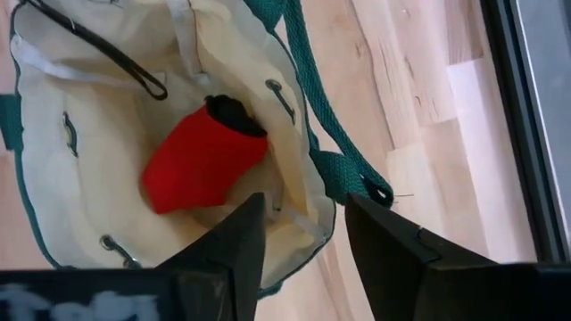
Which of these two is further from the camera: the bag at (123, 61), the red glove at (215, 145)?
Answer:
the red glove
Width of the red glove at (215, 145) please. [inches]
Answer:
2.5 in
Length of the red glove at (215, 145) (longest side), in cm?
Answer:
10.5 cm
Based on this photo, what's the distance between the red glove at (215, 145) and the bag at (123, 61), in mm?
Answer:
82 mm
